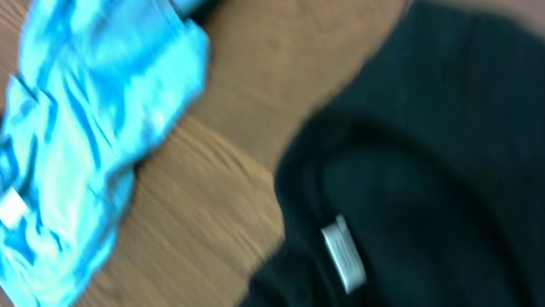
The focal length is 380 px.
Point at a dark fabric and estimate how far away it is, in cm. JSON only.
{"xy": [461, 154], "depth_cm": 22.0}
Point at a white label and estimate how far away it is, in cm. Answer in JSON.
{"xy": [338, 238], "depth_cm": 24.0}
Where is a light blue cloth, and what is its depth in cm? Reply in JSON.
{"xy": [108, 81], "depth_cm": 34.8}
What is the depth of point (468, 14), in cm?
23.5
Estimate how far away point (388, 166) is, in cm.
23.8
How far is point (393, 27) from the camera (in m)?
0.26
